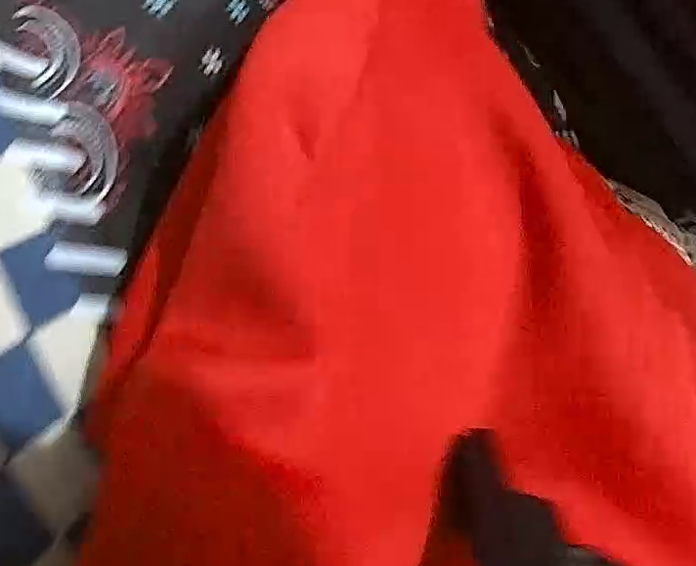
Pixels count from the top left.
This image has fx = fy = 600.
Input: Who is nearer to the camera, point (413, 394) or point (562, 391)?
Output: Point (413, 394)
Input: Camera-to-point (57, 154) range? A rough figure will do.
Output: 10 centimeters
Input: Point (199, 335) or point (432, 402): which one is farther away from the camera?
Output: Point (432, 402)
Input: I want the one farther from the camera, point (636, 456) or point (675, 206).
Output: Point (675, 206)
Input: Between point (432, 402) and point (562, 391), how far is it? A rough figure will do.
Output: 4 centimeters
